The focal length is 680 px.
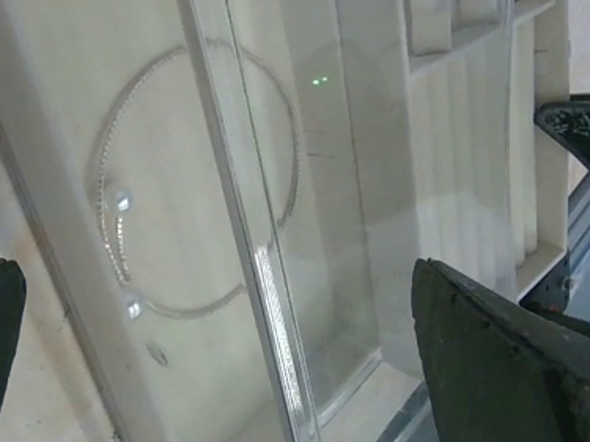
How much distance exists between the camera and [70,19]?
21.0 cm

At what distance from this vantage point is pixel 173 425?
293 millimetres

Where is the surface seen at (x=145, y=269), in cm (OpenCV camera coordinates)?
(-5.9, 1.9, 26.1)

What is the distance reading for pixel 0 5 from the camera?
0.624ft

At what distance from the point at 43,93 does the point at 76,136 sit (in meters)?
0.02

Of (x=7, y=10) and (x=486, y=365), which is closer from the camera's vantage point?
(x=486, y=365)

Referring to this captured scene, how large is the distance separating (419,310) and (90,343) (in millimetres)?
146

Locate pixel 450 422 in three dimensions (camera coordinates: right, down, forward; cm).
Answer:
(2.8, 3.6, 12.9)

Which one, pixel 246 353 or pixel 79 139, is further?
pixel 246 353

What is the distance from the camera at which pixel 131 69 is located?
23.4 cm

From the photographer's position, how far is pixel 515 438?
10.3cm

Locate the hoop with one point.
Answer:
(99, 189)

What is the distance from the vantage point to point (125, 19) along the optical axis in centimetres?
22.7

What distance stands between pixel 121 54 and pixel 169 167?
49mm

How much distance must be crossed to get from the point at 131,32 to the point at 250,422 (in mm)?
197

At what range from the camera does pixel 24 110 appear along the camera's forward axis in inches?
8.10

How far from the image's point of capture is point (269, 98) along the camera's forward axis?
0.916 feet

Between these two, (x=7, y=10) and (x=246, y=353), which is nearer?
(x=7, y=10)
